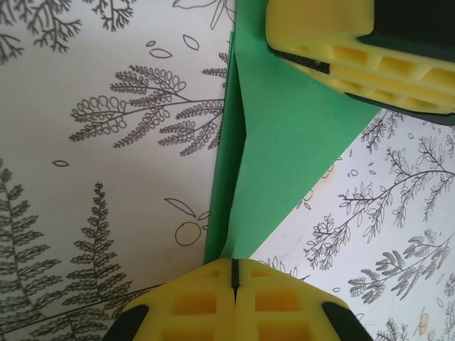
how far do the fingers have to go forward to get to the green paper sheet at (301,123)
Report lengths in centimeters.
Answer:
Something like 3.3 centimetres.
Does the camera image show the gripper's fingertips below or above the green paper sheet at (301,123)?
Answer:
In the camera image, the gripper's fingertips are below the green paper sheet at (301,123).
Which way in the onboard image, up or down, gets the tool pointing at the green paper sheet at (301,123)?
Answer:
Looks like up.
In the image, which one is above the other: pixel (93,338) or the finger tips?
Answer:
In the image, the finger tips are above pixel (93,338).
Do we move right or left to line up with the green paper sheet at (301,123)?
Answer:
Right, judging by the image.
